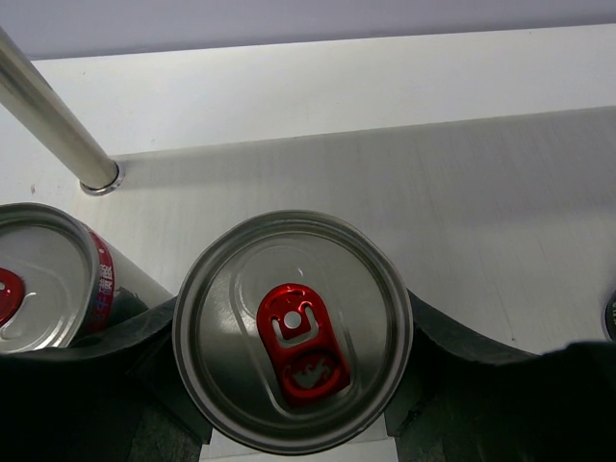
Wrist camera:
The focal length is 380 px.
[INFO] nearest to cam (point (x=166, y=342)|the leg near (x=58, y=121)): Point (x=166, y=342)
[INFO] camera-to-point (x=540, y=14) distance: 16in
[INFO] viewer distance to point (x=236, y=217): 10in
[INFO] depth reading for point (x=462, y=294): 9in
[INFO] point (x=302, y=440) distance from viewpoint: 3in
[INFO] nearer the camera, point (x=311, y=242) or point (x=65, y=89): Point (x=311, y=242)
